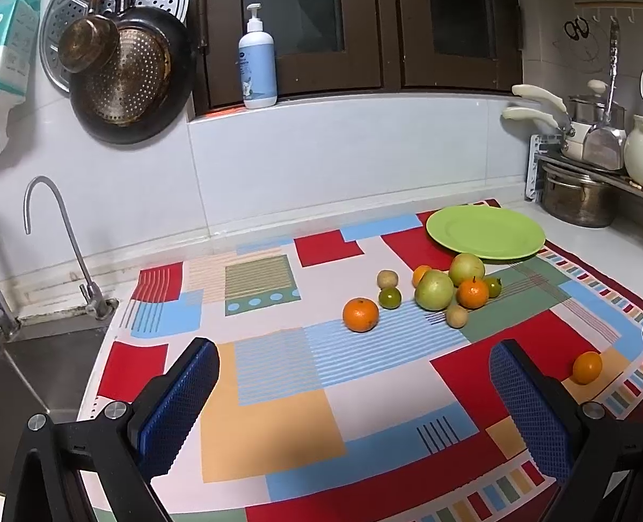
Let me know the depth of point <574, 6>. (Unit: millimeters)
415 millimeters
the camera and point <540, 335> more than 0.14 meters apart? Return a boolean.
true
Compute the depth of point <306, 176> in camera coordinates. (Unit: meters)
0.569 meters
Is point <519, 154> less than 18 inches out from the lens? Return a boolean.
false
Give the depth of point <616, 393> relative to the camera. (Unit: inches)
8.4 inches
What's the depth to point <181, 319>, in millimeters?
432 millimeters
